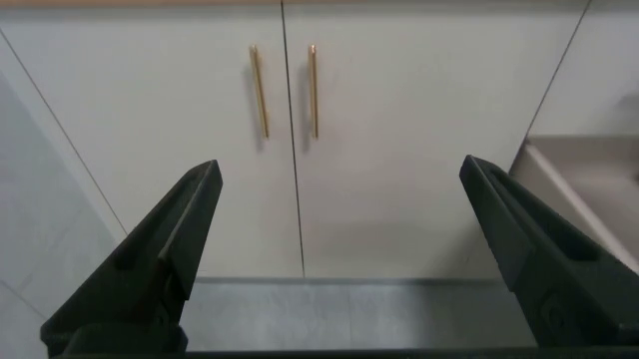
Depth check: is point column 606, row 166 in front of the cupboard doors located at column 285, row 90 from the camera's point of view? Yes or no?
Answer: no
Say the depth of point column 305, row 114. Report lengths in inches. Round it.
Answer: 19 in from the camera.
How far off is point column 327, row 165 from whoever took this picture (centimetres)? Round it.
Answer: It's about 56 cm away.
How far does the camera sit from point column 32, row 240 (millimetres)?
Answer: 535 mm from the camera.
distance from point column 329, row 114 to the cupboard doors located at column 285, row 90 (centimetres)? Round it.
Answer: Just about 8 cm.
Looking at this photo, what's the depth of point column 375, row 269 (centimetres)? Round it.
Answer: I'd say 78 cm.
